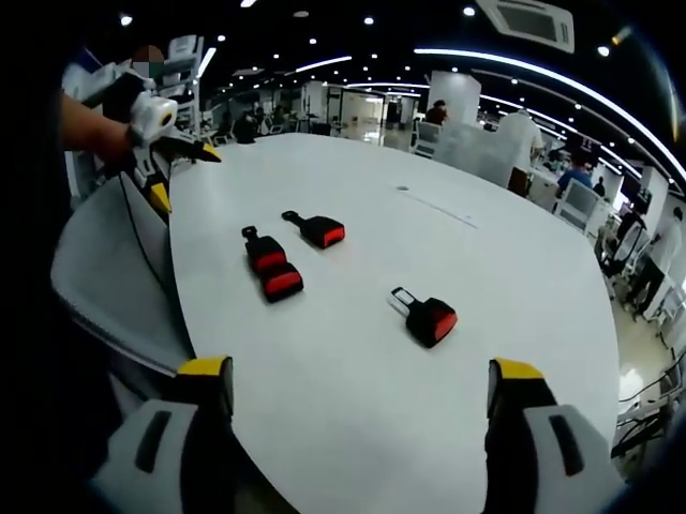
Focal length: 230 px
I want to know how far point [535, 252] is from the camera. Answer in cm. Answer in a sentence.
Point [535, 252] appears at a camera distance of 42.7 cm.

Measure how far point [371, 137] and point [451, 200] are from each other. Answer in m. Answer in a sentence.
A string stretched from point [371, 137] to point [451, 200] would measure 5.615 m.

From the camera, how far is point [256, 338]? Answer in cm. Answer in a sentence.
Point [256, 338] has a depth from the camera of 22.8 cm.

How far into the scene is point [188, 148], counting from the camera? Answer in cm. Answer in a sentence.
The range from the camera to point [188, 148] is 27.6 cm.

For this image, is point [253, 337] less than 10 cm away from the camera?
No.

